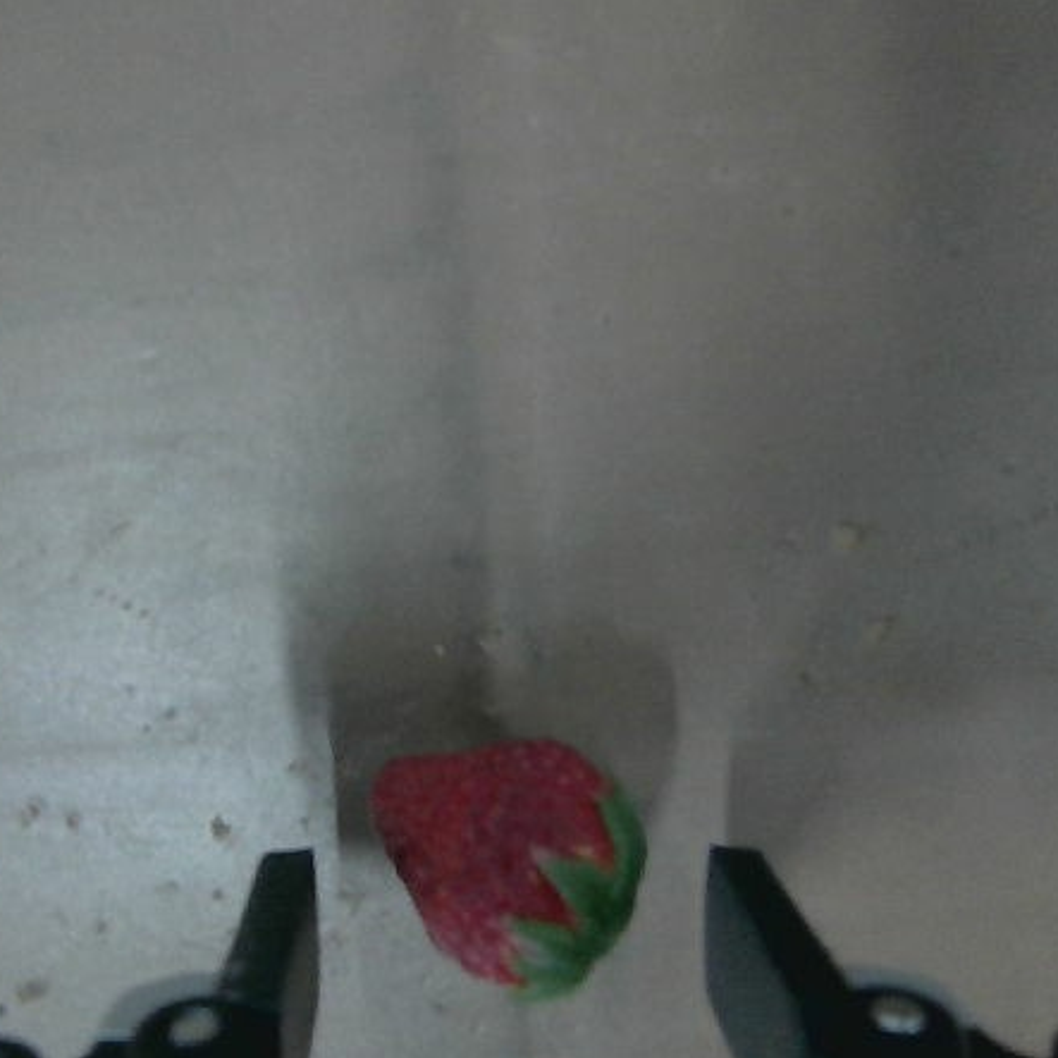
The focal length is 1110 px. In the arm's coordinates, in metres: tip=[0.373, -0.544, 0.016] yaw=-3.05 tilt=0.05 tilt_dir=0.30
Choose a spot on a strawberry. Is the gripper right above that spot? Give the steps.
Strawberry: pixel (514, 846)
Where the gripper would land: (510, 913)
Error right in the picture ~ 0.001 m
Error up in the picture ~ 0.015 m
Picture right, in the arm's axes = (cos(yaw), sin(yaw)) = (cos(-3.05), sin(-3.05)) = (-0.996, -0.091)
Picture up, in the arm's axes = (-sin(yaw), cos(yaw)) = (0.091, -0.996)
Move = error right * picture right + error up * picture up = 0.001 * (-0.996, -0.091) + 0.015 * (0.091, -0.996) = (0.000, -0.015) m
Goal = tip + move = (0.373, -0.544) + (0.000, -0.015) = (0.373, -0.559) m
Distance to move = sqrt(0.000**2 + (-0.015)**2) = 0.015 m
Lined up (within 0.02 m)? 0.015 < 0.02, so yes
